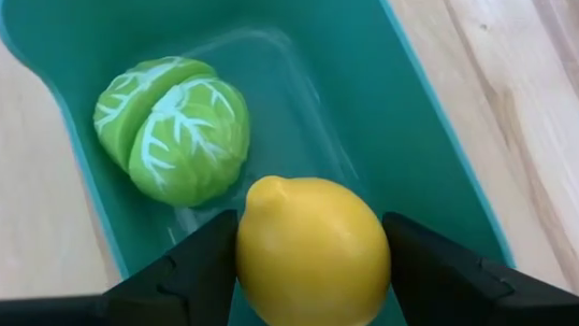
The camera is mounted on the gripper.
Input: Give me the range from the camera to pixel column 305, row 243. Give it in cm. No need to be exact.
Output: 8 centimeters
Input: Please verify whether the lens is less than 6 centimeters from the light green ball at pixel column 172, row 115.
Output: No
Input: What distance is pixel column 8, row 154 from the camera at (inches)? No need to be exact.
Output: 6 inches
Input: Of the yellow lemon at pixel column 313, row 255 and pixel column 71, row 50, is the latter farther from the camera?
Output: Yes
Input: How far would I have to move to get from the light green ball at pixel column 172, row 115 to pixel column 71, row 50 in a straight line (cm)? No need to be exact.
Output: 4 centimeters
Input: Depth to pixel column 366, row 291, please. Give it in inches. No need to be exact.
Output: 3 inches
